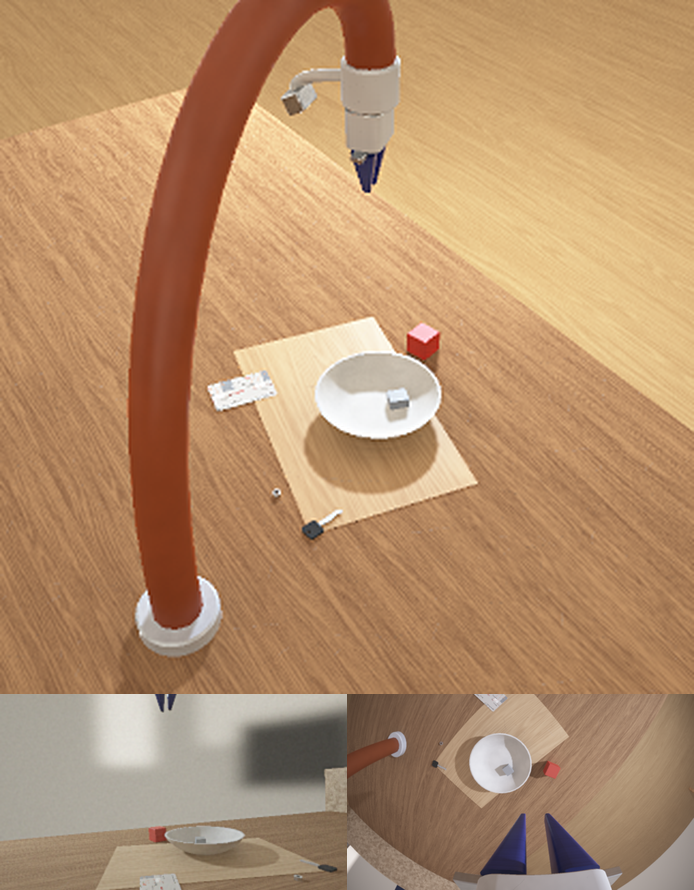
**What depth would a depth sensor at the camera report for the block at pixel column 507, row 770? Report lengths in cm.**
approximately 39.3 cm

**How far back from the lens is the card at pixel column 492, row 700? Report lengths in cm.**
approximately 32.0 cm

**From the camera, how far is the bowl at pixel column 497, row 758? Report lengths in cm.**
approximately 39.2 cm

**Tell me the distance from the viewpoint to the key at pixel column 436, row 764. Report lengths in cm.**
approximately 39.7 cm

